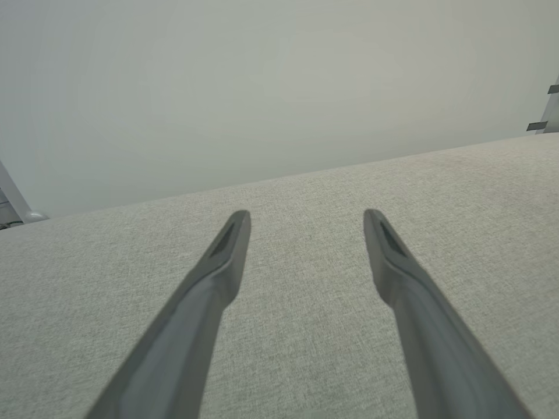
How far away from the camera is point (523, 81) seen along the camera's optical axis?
578 mm

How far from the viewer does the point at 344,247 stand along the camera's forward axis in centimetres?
23.7

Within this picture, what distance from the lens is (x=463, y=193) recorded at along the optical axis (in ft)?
0.958

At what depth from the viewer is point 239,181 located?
60.4cm

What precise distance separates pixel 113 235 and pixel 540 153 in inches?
21.78

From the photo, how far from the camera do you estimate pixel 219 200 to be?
1.080 feet

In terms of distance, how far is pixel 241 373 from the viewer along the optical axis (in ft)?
0.532

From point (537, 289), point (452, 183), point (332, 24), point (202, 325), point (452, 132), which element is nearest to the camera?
point (202, 325)

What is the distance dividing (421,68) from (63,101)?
0.650m

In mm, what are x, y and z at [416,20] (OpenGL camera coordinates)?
(247, 343, -476)

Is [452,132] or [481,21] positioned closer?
[481,21]

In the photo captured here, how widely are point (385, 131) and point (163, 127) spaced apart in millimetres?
444

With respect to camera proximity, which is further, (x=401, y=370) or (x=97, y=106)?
(x=97, y=106)

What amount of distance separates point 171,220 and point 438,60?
22.40 inches

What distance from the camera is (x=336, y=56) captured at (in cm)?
49.1

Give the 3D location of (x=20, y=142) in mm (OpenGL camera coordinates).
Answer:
(-456, 118, -499)

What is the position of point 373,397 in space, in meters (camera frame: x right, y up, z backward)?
(0.049, -0.098, -0.145)

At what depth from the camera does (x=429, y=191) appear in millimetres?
302

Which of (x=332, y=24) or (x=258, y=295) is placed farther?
(x=332, y=24)

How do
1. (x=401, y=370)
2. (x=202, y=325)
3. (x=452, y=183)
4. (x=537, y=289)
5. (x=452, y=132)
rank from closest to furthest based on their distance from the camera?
(x=202, y=325), (x=401, y=370), (x=537, y=289), (x=452, y=183), (x=452, y=132)

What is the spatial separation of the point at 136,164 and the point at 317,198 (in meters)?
0.404

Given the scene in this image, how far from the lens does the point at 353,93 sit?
1.749 ft

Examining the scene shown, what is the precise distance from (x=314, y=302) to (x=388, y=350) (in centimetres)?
5.4
